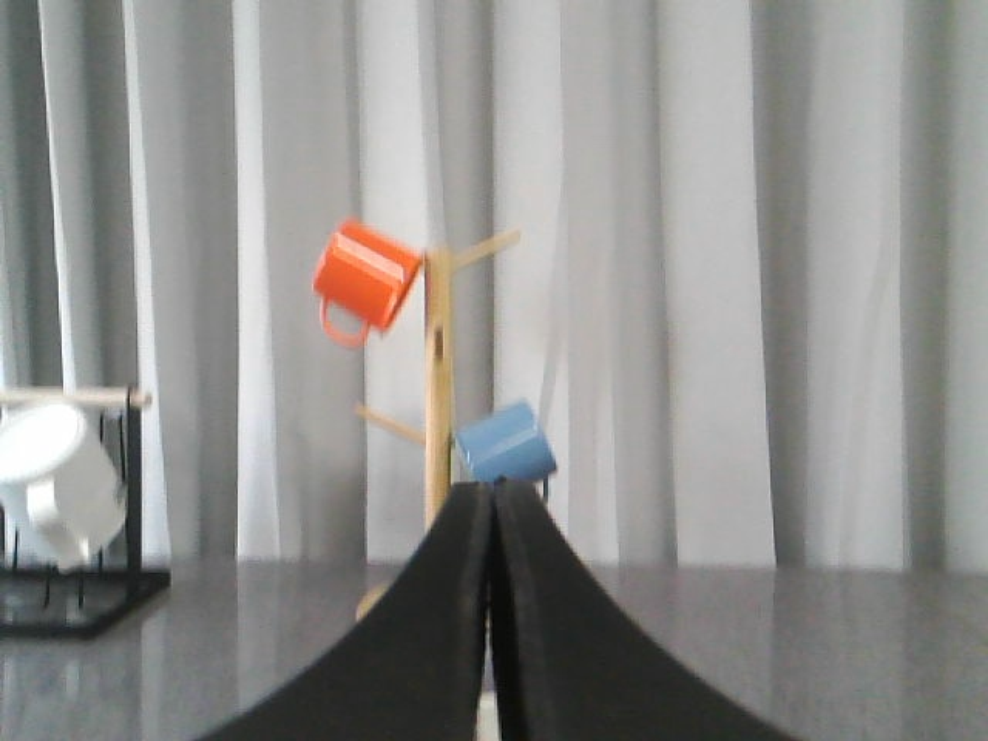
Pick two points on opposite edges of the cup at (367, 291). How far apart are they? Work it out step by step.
True size ≈ 7.0 cm
Opposite edges: (317, 266), (398, 307)
Size in pixels = √((398 − 317)² + (307 − 266)²) = 91 px
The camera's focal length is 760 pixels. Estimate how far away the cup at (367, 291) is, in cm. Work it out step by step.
Depth = focal length × true size / size in pixels = 760 × 7.0 / 91 = 58.5 cm
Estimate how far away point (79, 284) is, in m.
0.785
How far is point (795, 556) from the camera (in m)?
0.762
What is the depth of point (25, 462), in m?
0.551
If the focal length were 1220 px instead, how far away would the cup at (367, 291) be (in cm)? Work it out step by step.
Depth = focal length × true size / size in pixels = 1220 × 7.0 / 91 = 93.8 cm
